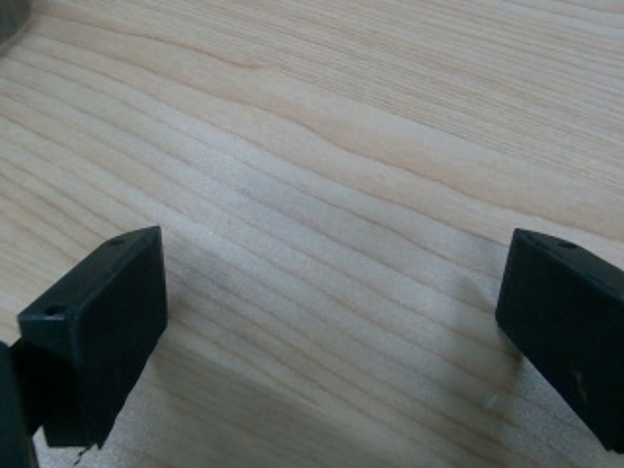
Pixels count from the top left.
The point at (289,229) — depth? Answer in a sentence. Relative to the camera, the point at (289,229) sits at a depth of 11.2 centimeters.
Order the point at (422,106) and the point at (375,225) by distance to the camera: which is closest? Answer in a sentence. Out of the point at (422,106) and the point at (375,225), closest to the camera is the point at (375,225).
What distance separates the point at (422,353) from the camera? Answer in a sentence. The distance from the camera to the point at (422,353) is 9.8 centimeters.
distance from camera to the point at (353,394)? Answer in a sentence. In camera coordinates, the point at (353,394) has a depth of 9.3 centimeters.
Guess how far the point at (192,435) is from the lens. Answer in a sentence. Measured from the camera, the point at (192,435) is 8.8 centimeters away.
What distance separates the point at (69,207) from the camera? Answer in a sentence. The image puts the point at (69,207) at a depth of 11.2 centimeters.
